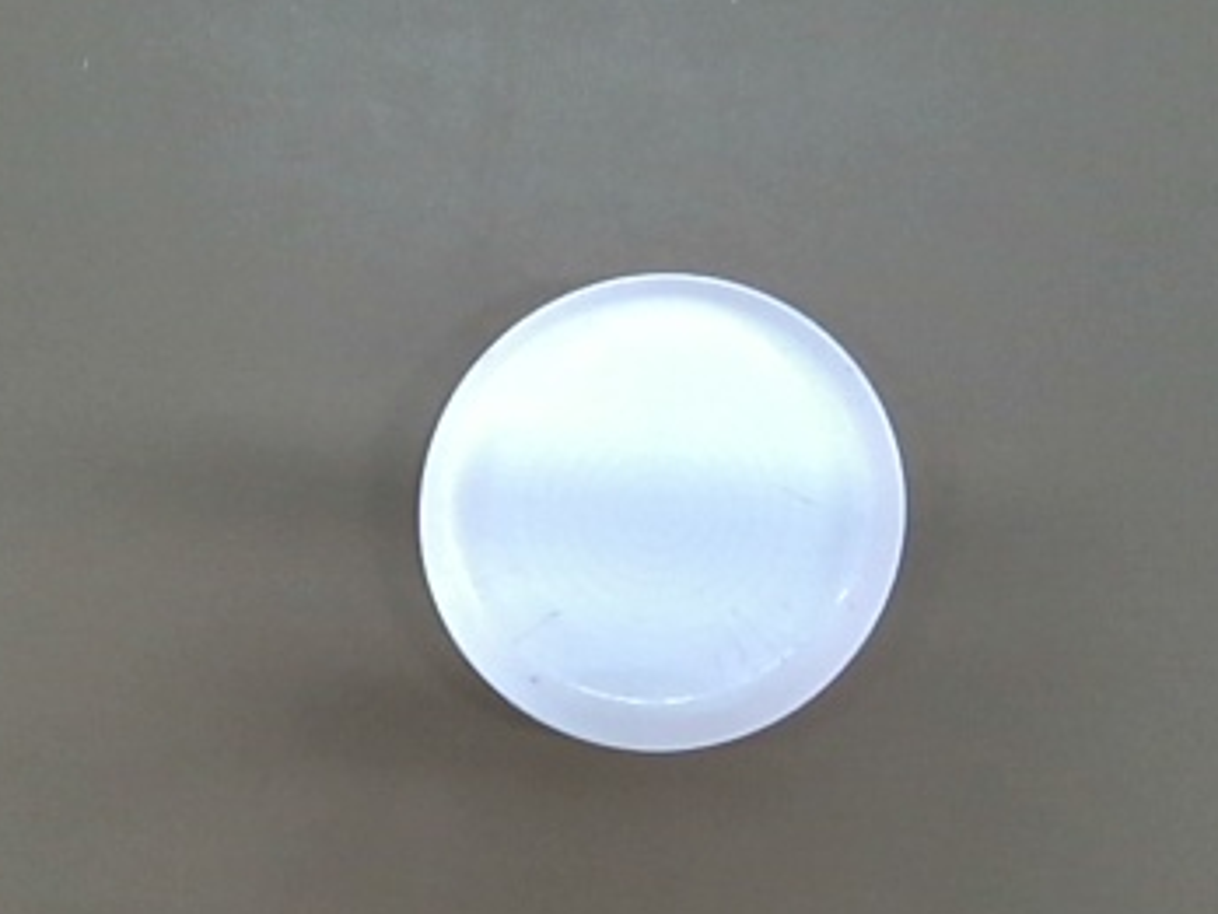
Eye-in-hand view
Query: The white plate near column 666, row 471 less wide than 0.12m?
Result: No.
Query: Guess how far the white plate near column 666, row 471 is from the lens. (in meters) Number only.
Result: 0.525
